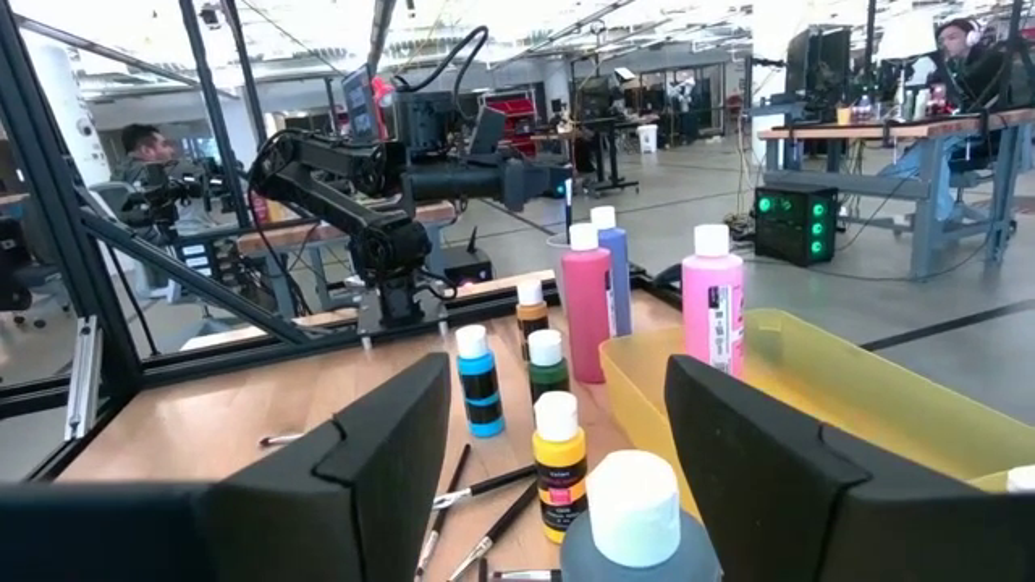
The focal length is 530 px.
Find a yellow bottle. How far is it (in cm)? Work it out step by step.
Location: (558, 438)
Endpoints: (537, 469), (585, 463)
Size in pixels = √((585 - 537)² + (469 - 463)²) = 48 px
Physical size ≈ 3.1 cm
Depth = focal length · physical size / size in pixels = 530 · 3.1 / 48 = 34.2 cm
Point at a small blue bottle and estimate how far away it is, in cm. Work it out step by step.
Location: (476, 362)
Endpoints: (469, 325), (488, 437)
Size in pixels = √((488 - 469)² + (437 - 325)²) = 114 px
Physical size ≈ 10.5 cm
Depth = focal length · physical size / size in pixels = 530 · 10.5 / 114 = 48.8 cm
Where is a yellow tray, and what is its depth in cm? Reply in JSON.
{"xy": [838, 382], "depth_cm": 43.7}
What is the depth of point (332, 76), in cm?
467.4
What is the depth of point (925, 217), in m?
2.912
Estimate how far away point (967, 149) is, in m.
2.863
